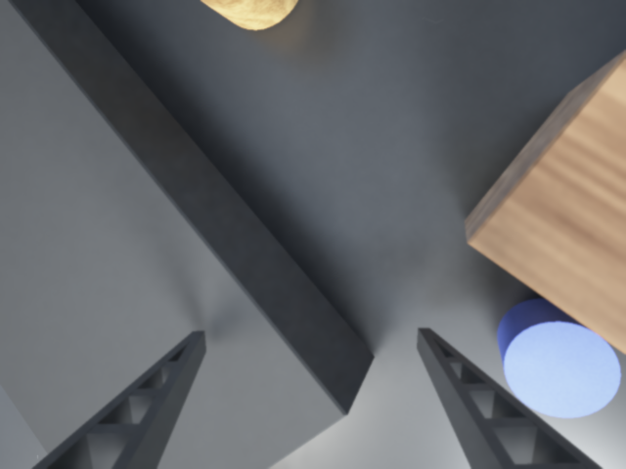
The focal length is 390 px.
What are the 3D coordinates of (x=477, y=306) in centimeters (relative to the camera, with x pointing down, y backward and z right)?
(2.7, -14.9, 6.3)

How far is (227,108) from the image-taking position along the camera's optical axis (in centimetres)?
17.4

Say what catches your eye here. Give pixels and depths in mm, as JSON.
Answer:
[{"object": "box", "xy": [145, 263], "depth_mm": 145}, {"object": "cube", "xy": [567, 207], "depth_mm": 89}, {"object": "cylinder", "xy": [556, 361], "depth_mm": 120}]

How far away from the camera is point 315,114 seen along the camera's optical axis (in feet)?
0.528

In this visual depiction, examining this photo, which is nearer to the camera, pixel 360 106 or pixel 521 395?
pixel 521 395

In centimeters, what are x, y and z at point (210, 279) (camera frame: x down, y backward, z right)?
(1.6, -13.5, -3.5)

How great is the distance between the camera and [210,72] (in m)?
0.175

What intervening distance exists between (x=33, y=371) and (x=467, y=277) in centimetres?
19.1

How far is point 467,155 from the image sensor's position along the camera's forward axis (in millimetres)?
143

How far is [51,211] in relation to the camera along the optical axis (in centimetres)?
15.8

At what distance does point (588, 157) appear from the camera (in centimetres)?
8.7

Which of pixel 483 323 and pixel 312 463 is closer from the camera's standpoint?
pixel 483 323

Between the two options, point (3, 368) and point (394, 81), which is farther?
point (3, 368)

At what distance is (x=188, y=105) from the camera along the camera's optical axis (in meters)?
0.181

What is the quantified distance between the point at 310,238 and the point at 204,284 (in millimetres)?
51

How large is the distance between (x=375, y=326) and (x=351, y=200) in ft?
0.176

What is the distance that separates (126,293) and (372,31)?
0.448ft

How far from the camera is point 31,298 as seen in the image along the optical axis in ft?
0.555
